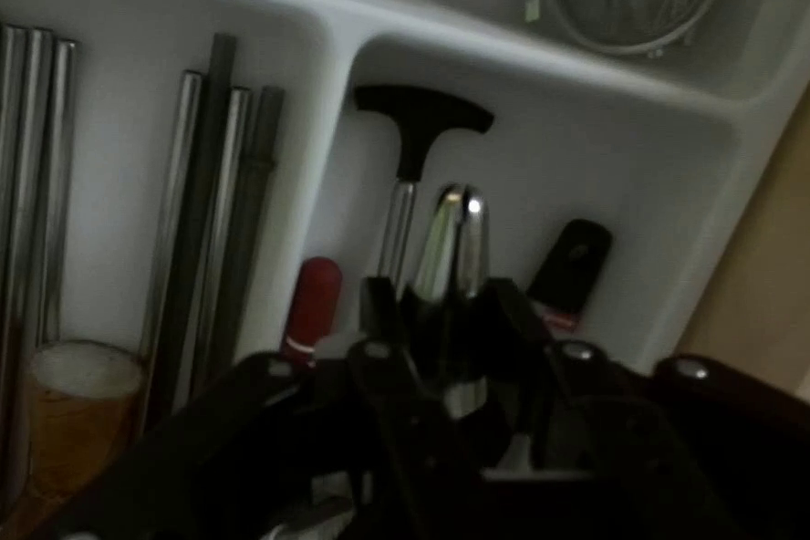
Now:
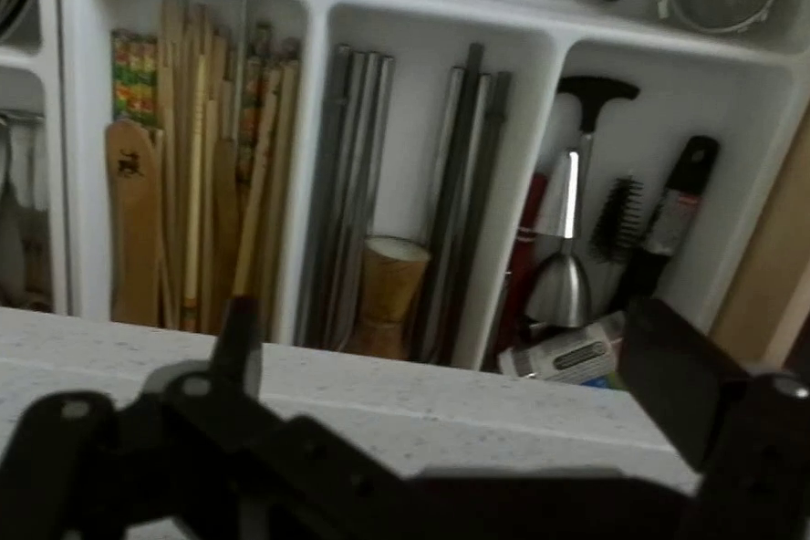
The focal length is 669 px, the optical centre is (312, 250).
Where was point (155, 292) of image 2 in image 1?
out of view
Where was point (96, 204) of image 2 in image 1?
out of view
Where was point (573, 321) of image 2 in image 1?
hidden
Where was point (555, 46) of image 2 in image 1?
[331, 42]
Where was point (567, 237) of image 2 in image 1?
hidden
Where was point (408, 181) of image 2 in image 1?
[119, 256]
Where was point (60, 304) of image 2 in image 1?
out of view
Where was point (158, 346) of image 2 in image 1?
out of view
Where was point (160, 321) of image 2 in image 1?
out of view
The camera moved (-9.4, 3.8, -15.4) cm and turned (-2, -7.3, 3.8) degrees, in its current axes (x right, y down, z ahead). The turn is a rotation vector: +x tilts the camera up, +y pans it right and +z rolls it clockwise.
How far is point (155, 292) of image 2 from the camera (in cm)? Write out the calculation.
Match in image 1: out of view, so can't triangulate
Depth by eye ≈ 41.8 cm
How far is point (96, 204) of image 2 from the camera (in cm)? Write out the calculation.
Match in image 1: out of view, so can't triangulate
Depth by eye ≈ 39.3 cm
